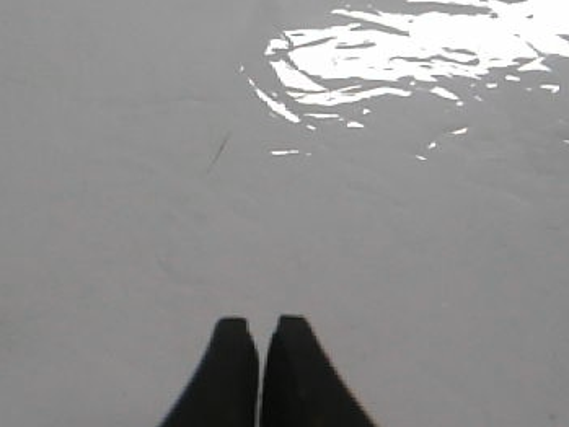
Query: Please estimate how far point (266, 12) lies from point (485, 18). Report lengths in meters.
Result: about 0.086 m
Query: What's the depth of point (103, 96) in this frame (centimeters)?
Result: about 30.0 cm
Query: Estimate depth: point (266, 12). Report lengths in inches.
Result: about 12.4 in
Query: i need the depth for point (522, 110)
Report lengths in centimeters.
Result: about 30.1 cm
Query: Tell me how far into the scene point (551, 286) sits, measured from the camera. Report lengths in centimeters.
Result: about 28.1 cm
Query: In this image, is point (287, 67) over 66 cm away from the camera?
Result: no
